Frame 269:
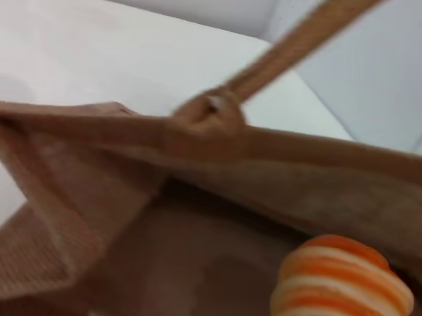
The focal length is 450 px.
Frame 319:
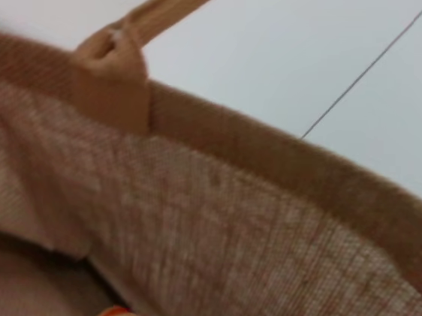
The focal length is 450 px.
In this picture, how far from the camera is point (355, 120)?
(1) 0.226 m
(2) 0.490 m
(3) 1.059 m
2
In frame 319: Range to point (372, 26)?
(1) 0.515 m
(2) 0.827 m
1
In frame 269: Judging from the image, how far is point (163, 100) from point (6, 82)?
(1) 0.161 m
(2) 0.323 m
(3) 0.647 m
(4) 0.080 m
1
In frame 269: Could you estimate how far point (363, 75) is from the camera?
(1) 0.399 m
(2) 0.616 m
2
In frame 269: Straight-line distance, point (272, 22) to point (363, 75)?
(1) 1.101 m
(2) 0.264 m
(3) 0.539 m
2
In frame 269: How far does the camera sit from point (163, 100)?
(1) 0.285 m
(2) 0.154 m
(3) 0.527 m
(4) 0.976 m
3
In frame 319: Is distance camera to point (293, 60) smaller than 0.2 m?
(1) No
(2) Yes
1
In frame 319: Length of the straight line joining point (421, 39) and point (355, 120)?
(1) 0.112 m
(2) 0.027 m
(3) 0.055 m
1
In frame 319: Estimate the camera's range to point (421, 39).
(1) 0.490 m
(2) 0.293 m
1
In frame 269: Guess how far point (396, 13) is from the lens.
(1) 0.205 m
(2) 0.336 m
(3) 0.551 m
3
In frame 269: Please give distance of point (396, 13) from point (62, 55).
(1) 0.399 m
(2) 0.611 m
1
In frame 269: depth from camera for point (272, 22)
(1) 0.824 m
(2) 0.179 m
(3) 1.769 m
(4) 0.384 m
1
